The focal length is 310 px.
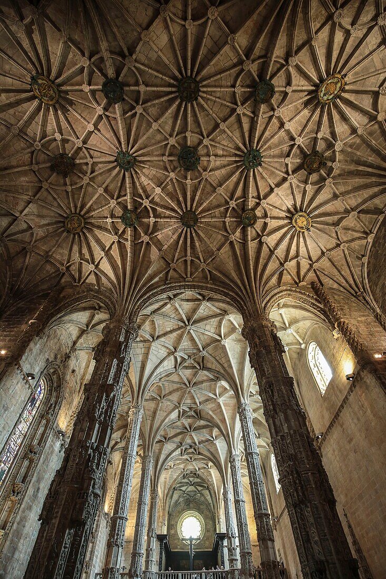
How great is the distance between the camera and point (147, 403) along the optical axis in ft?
83.3

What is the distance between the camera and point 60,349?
18047mm

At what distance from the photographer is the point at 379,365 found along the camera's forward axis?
12.4 metres

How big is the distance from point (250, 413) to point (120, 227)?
13.7 metres

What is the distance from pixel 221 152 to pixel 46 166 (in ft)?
28.7

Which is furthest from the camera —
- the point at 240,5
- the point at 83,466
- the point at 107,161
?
the point at 107,161

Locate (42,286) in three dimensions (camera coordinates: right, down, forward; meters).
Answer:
(-8.47, -0.19, 17.42)

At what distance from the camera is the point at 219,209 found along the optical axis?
56.0 ft

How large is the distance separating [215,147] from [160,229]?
5.19 meters

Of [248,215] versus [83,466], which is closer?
[83,466]

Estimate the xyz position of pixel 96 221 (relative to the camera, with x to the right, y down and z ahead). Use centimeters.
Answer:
(-532, -373, 1703)

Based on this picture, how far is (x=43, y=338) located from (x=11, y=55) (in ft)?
39.4

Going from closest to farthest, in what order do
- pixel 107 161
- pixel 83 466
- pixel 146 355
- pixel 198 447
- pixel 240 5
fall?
1. pixel 83 466
2. pixel 240 5
3. pixel 107 161
4. pixel 146 355
5. pixel 198 447

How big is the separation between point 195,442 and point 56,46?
30.2 m

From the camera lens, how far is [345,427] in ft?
46.9

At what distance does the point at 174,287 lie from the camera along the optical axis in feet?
58.2

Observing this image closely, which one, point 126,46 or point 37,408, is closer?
point 126,46

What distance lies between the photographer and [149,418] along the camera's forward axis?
84.5ft

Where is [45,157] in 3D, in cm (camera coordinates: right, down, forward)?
(-719, -644, 1500)

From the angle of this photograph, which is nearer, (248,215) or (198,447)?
(248,215)

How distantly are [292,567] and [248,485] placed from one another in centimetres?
1308

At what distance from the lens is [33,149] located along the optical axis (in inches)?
570

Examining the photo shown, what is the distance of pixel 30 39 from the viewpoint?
11.8 metres
